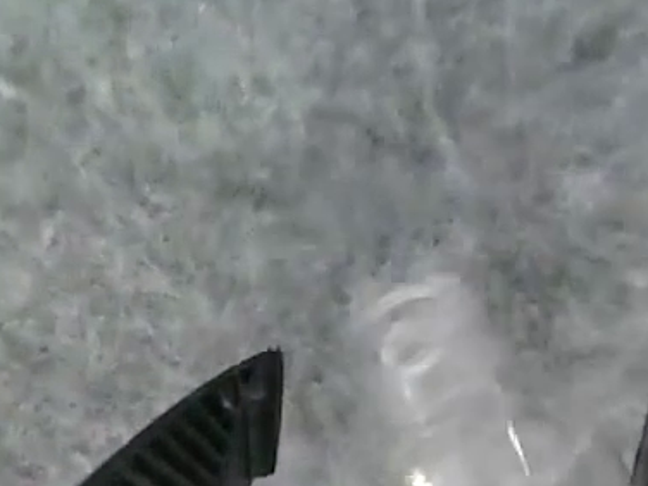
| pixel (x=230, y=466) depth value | 4 inches |
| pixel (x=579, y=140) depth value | 5 inches |
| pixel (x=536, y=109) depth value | 5 inches |
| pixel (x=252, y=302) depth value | 5 inches |
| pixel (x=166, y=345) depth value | 5 inches |
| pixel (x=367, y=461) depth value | 6 inches |
